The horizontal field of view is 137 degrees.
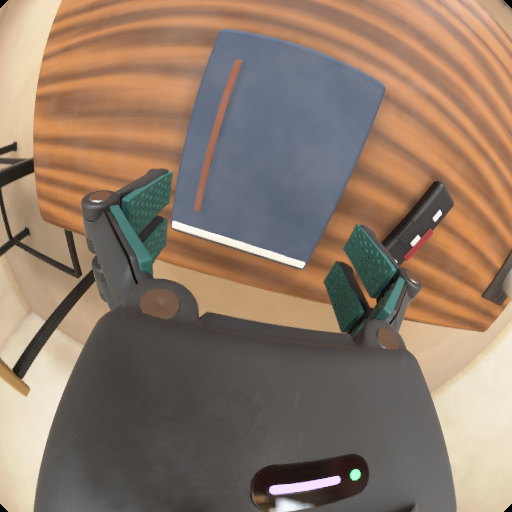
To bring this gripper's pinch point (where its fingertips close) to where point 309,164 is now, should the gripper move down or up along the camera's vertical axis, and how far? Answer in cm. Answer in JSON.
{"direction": "up", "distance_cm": 8.3}

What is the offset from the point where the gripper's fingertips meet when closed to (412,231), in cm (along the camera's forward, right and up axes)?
(10.7, 21.0, 1.9)

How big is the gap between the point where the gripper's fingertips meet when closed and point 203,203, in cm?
13.9

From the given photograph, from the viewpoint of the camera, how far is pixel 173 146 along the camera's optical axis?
0.232m

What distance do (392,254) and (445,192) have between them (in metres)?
0.121

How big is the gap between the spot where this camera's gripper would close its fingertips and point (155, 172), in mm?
68

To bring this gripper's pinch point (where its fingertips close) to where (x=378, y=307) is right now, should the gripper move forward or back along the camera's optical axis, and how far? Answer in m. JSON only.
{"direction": "back", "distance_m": 0.060}

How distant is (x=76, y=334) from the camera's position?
1.513 m

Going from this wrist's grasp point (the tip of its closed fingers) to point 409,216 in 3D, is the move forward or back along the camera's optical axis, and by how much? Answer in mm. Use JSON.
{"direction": "forward", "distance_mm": 109}

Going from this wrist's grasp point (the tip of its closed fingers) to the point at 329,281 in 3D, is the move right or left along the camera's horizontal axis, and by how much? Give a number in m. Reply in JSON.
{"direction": "right", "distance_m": 0.049}

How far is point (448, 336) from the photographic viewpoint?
41.91 inches

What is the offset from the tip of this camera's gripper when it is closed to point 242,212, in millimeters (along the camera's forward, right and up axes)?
(116, -17, 36)

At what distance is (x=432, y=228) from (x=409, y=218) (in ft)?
0.148

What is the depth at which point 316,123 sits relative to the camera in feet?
0.602

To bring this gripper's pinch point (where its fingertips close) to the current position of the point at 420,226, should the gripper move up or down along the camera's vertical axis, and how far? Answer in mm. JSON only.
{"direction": "up", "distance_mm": 27}

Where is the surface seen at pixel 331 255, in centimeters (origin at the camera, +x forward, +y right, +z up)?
(29.7, 10.9, 0.1)

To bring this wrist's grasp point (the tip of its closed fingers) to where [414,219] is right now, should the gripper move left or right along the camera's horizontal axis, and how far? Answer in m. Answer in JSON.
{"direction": "right", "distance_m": 0.211}

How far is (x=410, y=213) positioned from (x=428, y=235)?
0.044 m

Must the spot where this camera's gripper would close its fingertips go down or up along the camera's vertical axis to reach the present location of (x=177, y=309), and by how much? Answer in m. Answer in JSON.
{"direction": "down", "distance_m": 0.024}

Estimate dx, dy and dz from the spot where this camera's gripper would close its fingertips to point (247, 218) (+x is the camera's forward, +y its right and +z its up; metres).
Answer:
(0.120, -0.012, 0.030)
